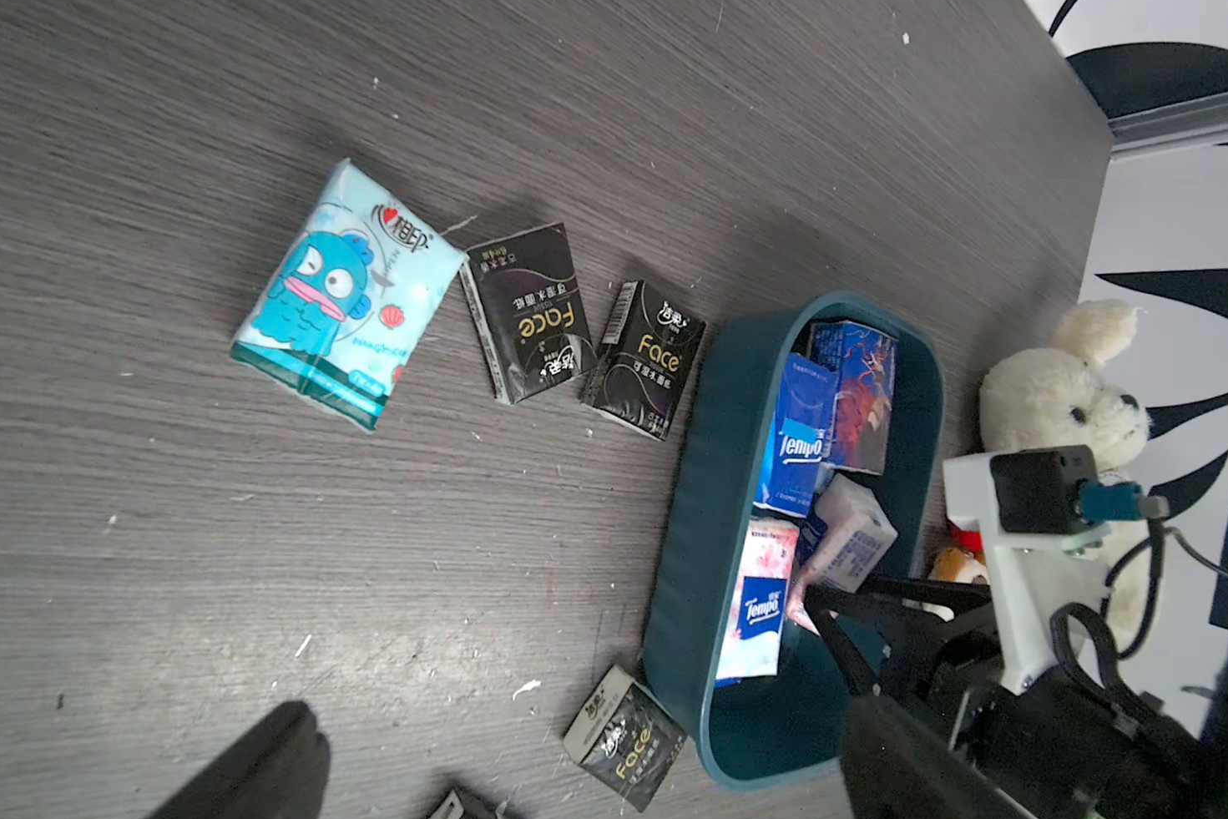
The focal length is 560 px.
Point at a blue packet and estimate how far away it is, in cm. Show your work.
Position in the image: (333, 329)
Edge pixels: (298, 393), (401, 203)
Apparent size = √((401 - 298)² + (393 - 203)²) = 216 px
Actual size ≈ 7.2 cm
Depth = focal length · actual size / apparent size = 560 · 7.2 / 216 = 18.7 cm
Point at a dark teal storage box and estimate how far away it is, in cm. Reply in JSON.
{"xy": [767, 725], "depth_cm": 33.6}
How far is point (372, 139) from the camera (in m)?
0.219
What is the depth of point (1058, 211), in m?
0.551
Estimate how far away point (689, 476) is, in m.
0.305
